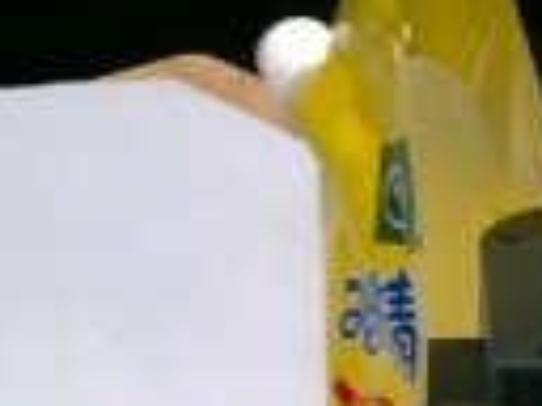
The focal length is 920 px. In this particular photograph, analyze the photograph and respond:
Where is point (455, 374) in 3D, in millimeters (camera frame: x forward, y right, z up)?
(90, 18, -17)

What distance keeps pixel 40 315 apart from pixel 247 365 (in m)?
0.112

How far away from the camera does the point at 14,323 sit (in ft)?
1.558

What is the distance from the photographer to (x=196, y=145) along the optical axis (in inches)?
24.94

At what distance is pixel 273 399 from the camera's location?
0.411 meters

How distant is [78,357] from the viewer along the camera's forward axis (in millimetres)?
449

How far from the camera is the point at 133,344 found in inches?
17.87

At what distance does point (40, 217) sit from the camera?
0.563 metres

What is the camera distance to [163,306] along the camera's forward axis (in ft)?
1.565

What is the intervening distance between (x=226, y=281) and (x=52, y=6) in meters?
1.007

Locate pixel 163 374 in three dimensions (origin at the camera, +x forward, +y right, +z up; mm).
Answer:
(432, -46, -77)

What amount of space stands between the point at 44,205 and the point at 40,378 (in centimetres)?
16.0

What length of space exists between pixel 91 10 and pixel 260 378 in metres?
1.113

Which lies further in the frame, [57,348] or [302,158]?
[302,158]

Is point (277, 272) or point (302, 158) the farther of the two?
point (302, 158)

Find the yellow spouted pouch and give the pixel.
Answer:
(417, 238)

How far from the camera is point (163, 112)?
686 millimetres
